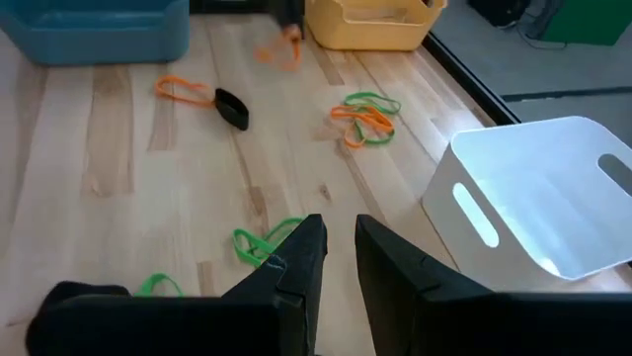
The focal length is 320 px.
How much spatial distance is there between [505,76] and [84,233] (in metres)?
2.604

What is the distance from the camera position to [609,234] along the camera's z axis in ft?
1.052

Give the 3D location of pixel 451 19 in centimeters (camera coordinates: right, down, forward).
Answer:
(116.5, -133.5, 272.6)

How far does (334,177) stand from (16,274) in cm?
26.6

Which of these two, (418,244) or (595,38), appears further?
(595,38)

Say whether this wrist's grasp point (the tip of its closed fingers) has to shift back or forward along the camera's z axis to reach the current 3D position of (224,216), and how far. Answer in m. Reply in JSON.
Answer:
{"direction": "forward", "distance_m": 0.178}

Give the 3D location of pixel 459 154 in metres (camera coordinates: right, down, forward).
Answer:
(0.136, -0.020, 0.302)

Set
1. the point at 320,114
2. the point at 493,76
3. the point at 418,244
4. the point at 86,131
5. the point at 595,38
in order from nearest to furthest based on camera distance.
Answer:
1. the point at 418,244
2. the point at 86,131
3. the point at 320,114
4. the point at 493,76
5. the point at 595,38

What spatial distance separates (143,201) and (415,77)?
39.6 cm

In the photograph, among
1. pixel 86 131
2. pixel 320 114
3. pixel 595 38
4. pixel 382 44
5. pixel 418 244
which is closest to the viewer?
pixel 418 244

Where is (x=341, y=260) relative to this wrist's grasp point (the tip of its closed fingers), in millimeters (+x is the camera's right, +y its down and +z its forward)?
(12, 54, 168)

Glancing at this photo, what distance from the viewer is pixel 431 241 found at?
30.3 cm

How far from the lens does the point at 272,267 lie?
0.069 meters

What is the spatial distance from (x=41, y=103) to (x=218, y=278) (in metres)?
0.277

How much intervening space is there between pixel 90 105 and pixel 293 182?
0.237 m

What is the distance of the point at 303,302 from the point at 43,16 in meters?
0.553

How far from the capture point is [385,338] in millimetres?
79

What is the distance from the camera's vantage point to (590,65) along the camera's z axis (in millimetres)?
2548

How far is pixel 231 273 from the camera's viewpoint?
0.839 ft

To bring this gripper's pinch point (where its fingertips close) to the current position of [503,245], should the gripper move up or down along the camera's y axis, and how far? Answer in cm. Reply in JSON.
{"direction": "down", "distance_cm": 3.2}

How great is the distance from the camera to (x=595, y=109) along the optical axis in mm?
2138

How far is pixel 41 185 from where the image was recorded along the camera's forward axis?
10.89 inches

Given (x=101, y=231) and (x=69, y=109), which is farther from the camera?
(x=69, y=109)

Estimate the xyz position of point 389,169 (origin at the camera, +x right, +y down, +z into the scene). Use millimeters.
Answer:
(81, -7, 353)

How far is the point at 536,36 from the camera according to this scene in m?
2.684

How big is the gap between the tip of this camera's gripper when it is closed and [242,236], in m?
0.186

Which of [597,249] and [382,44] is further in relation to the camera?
[382,44]
